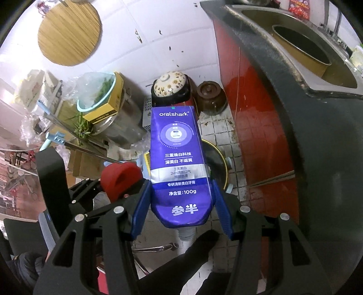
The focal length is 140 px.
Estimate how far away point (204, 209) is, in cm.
9.9
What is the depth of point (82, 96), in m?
0.56
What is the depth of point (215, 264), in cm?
67.1
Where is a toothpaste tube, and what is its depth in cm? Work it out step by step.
Position in the image: (179, 163)
Endpoints: (150, 167), (206, 166)
Apparent size = sqrt((206 - 150)^2 + (167 - 166)^2) = 56 px
True size ≈ 4.8 cm
Distance = focal length * true size / apparent size = 140 * 4.8 / 56 = 12.0 cm
